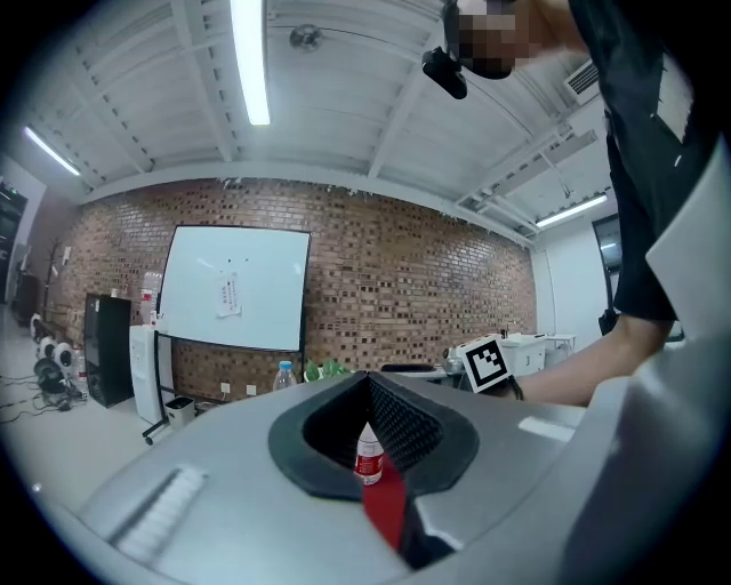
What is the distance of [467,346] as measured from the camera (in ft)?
0.713

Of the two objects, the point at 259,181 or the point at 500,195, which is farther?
the point at 500,195

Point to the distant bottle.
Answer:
(366, 454)

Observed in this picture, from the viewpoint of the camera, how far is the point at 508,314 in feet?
7.406

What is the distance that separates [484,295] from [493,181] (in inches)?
59.06

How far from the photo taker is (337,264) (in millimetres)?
1639

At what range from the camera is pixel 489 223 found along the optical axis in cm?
236.5

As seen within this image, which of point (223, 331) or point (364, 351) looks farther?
point (364, 351)

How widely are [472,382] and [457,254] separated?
2261mm

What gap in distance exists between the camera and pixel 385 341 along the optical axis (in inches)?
64.91

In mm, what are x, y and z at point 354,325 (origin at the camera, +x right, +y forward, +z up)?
(-96, 1592, -325)

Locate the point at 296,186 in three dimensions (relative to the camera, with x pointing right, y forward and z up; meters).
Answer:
(-0.745, 1.644, 1.131)

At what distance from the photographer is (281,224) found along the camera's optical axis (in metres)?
1.545

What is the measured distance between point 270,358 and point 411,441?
1.642 metres

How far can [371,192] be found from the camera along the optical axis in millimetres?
1885

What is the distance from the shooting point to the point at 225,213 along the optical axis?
139.0 centimetres

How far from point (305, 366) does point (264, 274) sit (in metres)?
0.850
